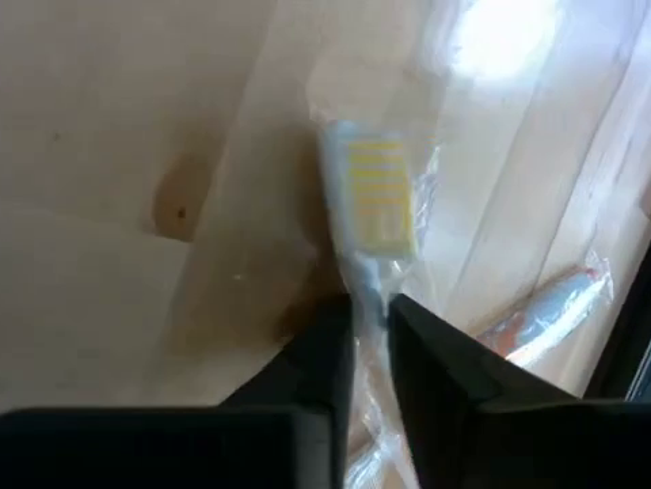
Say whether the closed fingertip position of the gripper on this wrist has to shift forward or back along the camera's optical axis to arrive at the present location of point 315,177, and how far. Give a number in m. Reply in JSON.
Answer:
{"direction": "back", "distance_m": 0.020}

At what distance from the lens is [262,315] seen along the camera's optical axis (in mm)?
91

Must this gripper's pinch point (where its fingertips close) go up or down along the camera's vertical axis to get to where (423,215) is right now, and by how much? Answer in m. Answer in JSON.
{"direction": "up", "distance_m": 0.025}

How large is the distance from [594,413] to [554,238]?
0.482 feet

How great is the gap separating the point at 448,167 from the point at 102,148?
8.1 centimetres

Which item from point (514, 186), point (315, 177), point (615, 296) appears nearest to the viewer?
point (315, 177)

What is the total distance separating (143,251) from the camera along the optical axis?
2.85 inches

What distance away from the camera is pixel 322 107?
85 millimetres

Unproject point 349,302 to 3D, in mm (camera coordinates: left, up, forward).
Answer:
(-5, -13, 100)

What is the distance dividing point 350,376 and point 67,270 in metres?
0.056

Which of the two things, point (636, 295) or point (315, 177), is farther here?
point (636, 295)

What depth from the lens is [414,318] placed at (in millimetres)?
89

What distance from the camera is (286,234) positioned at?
89 millimetres

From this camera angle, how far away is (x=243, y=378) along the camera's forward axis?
3.67 inches

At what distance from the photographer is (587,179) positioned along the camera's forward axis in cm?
17.0

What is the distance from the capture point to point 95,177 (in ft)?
0.213

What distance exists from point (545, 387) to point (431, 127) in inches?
2.58

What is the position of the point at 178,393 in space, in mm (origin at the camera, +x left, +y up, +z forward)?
(28, -28, 84)

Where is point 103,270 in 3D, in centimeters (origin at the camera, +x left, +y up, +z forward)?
(3.5, -0.4, 7.0)

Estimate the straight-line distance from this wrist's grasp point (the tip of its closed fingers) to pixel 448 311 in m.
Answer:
0.036

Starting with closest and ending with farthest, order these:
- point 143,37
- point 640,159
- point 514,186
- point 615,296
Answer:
point 143,37 < point 514,186 < point 640,159 < point 615,296

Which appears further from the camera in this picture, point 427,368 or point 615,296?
point 615,296

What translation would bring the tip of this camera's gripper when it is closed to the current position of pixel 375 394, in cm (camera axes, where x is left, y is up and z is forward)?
(0.0, -2.1, 0.6)

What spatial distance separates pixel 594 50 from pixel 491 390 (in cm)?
13.5

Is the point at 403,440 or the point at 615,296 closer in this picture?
the point at 403,440

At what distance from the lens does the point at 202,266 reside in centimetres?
8.0

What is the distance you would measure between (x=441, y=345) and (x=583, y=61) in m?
0.120
